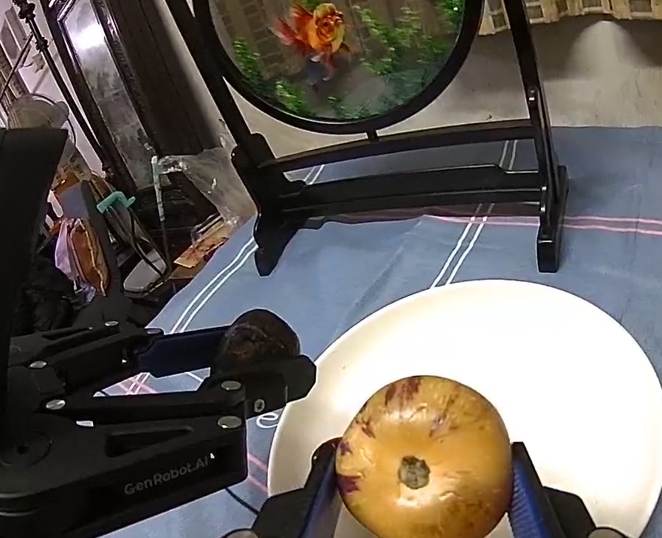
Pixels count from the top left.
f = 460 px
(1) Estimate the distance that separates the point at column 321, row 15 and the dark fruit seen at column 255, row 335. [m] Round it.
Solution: Around 0.33 m.
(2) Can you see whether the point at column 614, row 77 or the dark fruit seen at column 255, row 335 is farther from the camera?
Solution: The point at column 614, row 77.
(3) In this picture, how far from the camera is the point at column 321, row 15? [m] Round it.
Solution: Around 0.38 m.
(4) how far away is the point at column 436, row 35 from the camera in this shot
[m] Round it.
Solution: Around 0.35 m.
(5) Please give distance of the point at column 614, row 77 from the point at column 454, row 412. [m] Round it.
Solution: Around 1.01 m.
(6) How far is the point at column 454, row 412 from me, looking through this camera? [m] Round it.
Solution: Around 0.10 m.
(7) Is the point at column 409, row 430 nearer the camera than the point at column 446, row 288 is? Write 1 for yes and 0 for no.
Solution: 1
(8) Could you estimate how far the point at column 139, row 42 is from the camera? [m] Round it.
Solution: Around 1.33 m.
